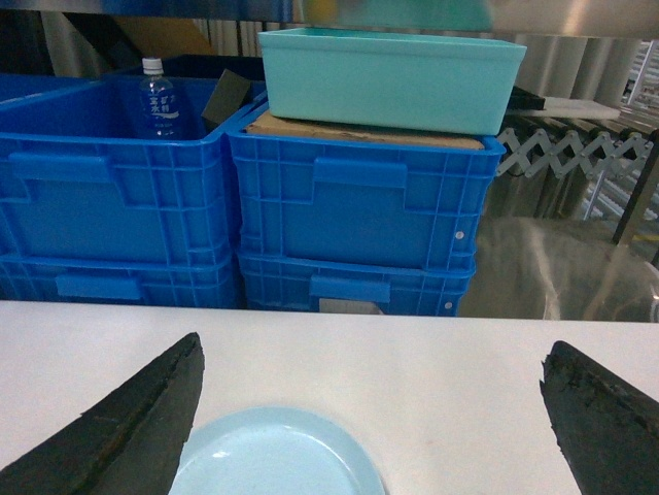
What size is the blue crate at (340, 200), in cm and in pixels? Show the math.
Real size ≈ 28.8 cm
Edges: (241, 198), (482, 204)
Apparent size = √((482 - 241)² + (204 - 198)²) = 241 px
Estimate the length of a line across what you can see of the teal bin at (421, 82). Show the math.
Real size ≈ 29.6 cm
Edges: (266, 71), (510, 89)
Apparent size = √((510 - 266)² + (89 - 71)²) = 245 px
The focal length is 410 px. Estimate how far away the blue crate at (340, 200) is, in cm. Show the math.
Depth = focal length × real size / apparent size = 410 × 28.8 / 241 = 49.0 cm
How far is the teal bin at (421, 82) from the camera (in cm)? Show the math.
Depth = focal length × real size / apparent size = 410 × 29.6 / 245 = 49.5 cm
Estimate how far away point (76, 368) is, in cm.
42.9
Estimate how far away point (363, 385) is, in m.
0.427
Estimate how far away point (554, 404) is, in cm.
9.6
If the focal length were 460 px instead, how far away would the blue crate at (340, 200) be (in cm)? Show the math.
Depth = focal length × real size / apparent size = 460 × 28.8 / 241 = 55.0 cm
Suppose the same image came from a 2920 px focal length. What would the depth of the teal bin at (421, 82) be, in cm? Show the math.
Depth = focal length × real size / apparent size = 2920 × 29.6 / 245 = 352.8 cm
